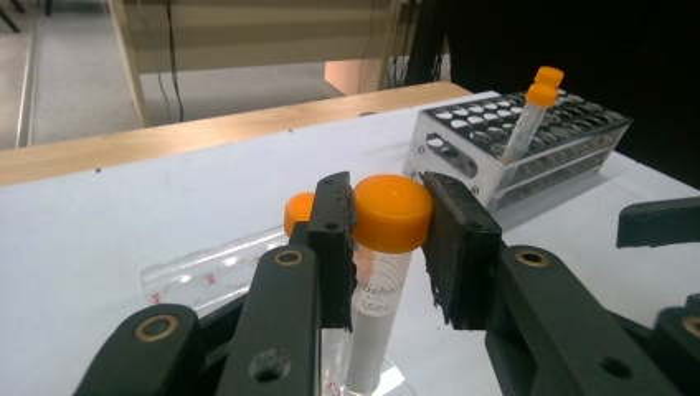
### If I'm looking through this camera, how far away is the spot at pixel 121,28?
roughly 121 centimeters

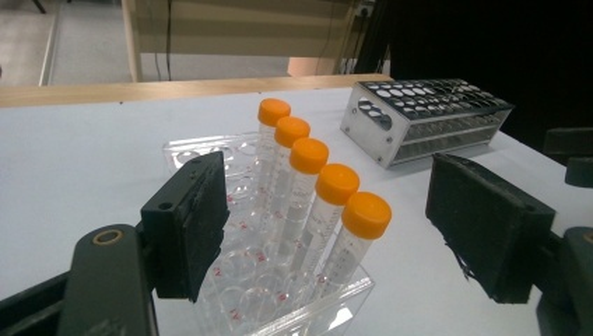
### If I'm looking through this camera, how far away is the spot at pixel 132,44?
roughly 140 centimeters

